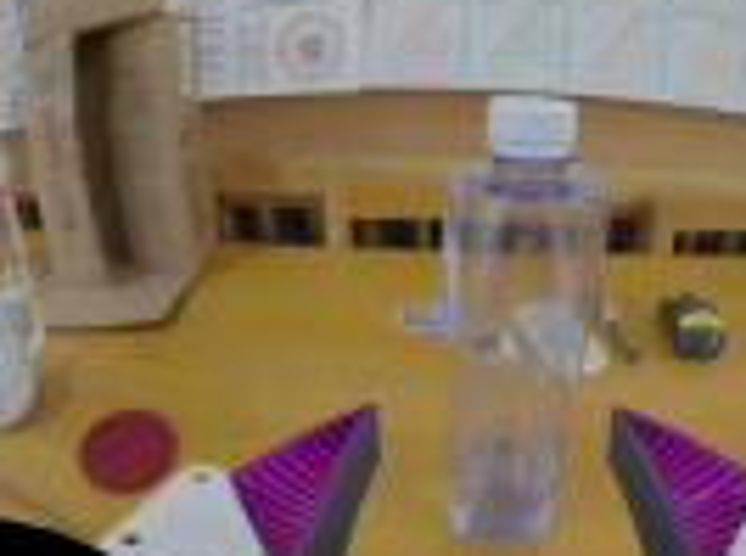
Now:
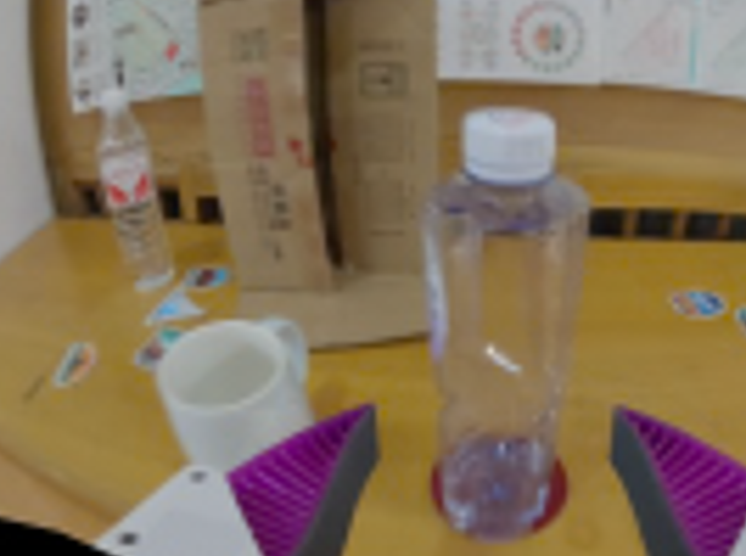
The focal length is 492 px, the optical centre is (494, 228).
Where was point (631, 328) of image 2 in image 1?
[333, 336]
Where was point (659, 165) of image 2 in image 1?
[442, 173]
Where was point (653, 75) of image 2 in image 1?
[421, 77]
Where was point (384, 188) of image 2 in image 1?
[146, 197]
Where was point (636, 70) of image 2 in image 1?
[402, 73]
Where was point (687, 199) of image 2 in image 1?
hidden
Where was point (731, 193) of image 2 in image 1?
hidden
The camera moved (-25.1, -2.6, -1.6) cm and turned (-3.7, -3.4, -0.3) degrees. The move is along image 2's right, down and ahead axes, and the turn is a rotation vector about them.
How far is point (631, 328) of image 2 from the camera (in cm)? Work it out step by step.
Match in image 1: (333, 336)
Lens distortion: too large to triangulate
Depth by eye ≈ 45.0 cm
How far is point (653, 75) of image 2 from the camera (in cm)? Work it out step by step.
Match in image 1: (421, 77)
Lens distortion: too large to triangulate
Depth by eye ≈ 57.0 cm
